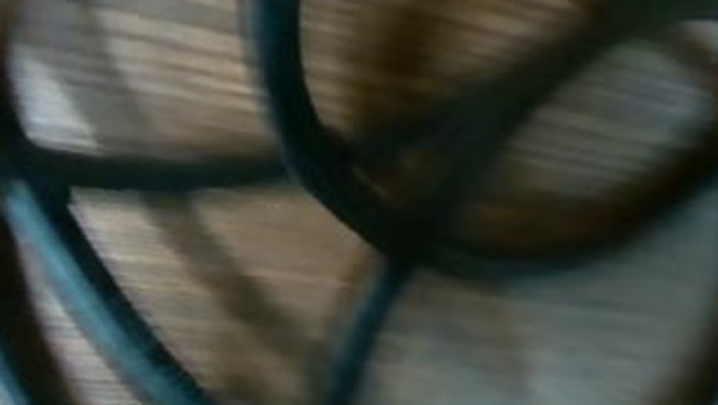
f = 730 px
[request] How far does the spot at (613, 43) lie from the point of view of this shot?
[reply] ~11 centimeters
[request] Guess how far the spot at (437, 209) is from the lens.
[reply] ~11 centimeters
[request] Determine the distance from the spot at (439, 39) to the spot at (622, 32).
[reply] ~3 centimeters
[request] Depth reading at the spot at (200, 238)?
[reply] ~10 centimeters
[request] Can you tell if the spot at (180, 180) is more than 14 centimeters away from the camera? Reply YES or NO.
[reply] NO
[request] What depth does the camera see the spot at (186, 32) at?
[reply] ~10 centimeters
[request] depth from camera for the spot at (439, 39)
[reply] ~10 centimeters
